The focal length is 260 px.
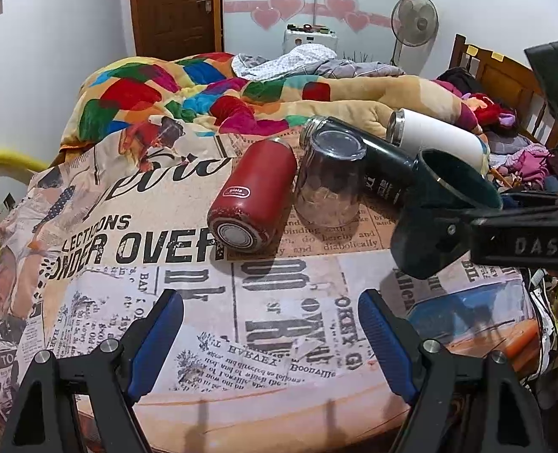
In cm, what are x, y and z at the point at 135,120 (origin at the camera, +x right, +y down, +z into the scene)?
(-33.7, -25.0, 51.0)

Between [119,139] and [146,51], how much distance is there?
2.44 meters

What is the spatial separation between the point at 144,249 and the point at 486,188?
1.052 ft

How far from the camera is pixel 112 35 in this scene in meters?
1.54

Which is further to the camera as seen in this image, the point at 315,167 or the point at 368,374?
the point at 315,167

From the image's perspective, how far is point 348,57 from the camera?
181.5cm

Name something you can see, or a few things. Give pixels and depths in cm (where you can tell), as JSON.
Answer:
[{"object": "clear glass", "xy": [329, 176]}, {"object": "newspaper-print cloth", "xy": [168, 273], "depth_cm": 23.0}, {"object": "red flask", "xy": [254, 196], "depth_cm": 21.4}, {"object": "colourful blanket", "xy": [227, 92], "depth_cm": 68.7}]

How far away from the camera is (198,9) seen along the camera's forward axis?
1775mm

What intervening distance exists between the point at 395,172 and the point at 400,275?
0.355 feet

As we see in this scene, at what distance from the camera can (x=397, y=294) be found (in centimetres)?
22.1

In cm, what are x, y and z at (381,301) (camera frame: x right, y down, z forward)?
(4.4, 3.2, 10.2)

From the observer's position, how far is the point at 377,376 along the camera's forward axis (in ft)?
0.57

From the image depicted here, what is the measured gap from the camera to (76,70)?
3.834ft

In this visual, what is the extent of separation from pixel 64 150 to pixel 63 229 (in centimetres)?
42.5

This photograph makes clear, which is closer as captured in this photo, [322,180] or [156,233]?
[322,180]

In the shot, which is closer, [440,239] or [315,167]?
[440,239]

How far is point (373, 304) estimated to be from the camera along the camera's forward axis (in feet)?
0.33

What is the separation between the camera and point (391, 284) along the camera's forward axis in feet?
0.75
